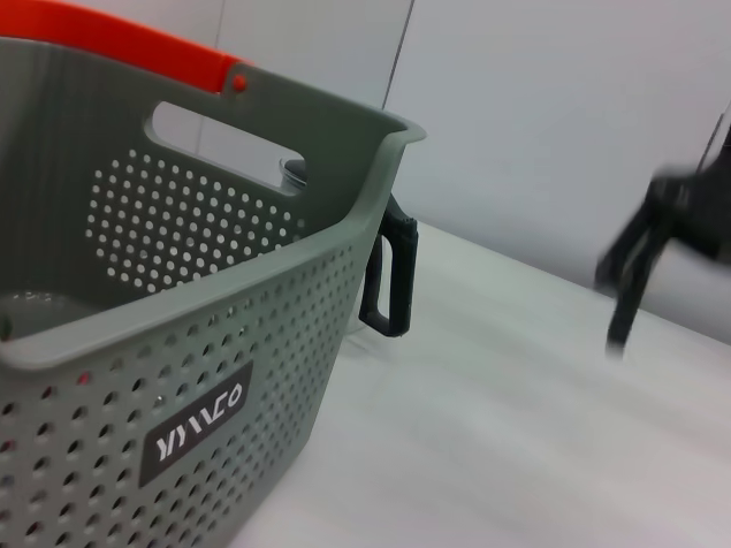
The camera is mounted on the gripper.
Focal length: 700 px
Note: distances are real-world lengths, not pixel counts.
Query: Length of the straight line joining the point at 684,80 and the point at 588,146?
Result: In the real scene, the point at 684,80 and the point at 588,146 are separated by 0.124 metres, point to point.
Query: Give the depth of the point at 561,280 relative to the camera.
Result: The distance from the camera to the point at 561,280 is 0.886 metres.
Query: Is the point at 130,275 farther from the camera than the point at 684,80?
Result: No
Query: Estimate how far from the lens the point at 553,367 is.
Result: Measured from the camera, the point at 553,367 is 0.627 metres away.
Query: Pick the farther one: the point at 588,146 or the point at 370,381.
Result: Depth comparison of the point at 588,146 and the point at 370,381: the farther is the point at 588,146.
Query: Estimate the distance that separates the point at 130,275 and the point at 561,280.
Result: The vector from the point at 130,275 to the point at 561,280 has a length of 0.586 metres.
